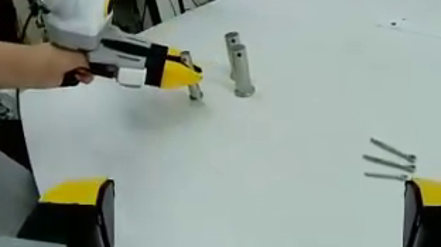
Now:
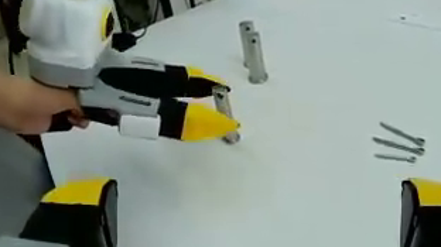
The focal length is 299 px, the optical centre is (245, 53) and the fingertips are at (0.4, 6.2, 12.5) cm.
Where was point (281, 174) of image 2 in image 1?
[270, 190]
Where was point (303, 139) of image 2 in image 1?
[291, 154]
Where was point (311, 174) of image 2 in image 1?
[300, 192]
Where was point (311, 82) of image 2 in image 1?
[299, 94]
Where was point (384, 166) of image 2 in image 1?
[374, 184]
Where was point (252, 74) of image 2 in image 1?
[238, 87]
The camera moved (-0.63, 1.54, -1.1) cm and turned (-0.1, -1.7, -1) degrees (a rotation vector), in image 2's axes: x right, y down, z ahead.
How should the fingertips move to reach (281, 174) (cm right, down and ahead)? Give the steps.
Same point in image 1: (270, 190)
Lens distortion: too large to triangulate
Estimated depth ≈ 24.2 cm
Right of the camera ≈ 3.1 cm
Down from the camera ≈ 10.5 cm
From the fingertips = (right, down, depth) - fingertips = (3.1, 10.5, 24.2) - (0.4, 6.2, 12.5) = (2.7, 4.3, 11.7) cm
Between the fingers? no
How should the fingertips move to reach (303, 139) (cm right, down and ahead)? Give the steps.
Same point in image 1: (291, 154)
Lens distortion: too large to triangulate
Estimated depth ≈ 27.8 cm
Right of the camera ≈ 5.6 cm
Down from the camera ≈ 8.3 cm
From the fingertips = (right, down, depth) - fingertips = (5.6, 8.3, 27.8) - (0.4, 6.2, 12.5) = (5.2, 2.1, 15.3) cm
Between the fingers? no
